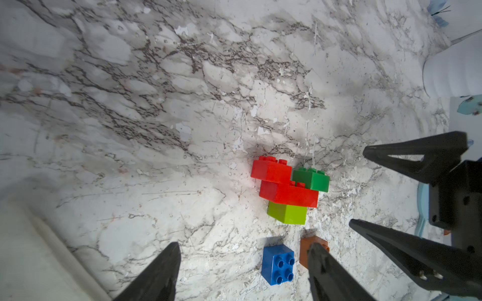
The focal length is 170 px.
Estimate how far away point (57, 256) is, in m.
0.113
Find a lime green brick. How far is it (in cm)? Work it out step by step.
Location: (290, 214)
Edge pixels: (267, 211), (305, 216)
Apparent size = sqrt((305 - 267)**2 + (216 - 211)**2) = 38 px
Physical size ~ 4.2 cm
Distance from the camera = focal length * physical size / apparent size = 170 * 4.2 / 38 = 18.8 cm
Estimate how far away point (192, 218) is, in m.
0.166
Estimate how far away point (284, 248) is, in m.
0.205
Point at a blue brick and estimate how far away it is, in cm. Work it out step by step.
Location: (278, 255)
Edge pixels: (262, 263), (293, 266)
Apparent size = sqrt((293 - 262)**2 + (266 - 263)**2) = 31 px
Physical size ~ 3.6 cm
Distance from the camera = focal length * physical size / apparent size = 170 * 3.6 / 31 = 19.7 cm
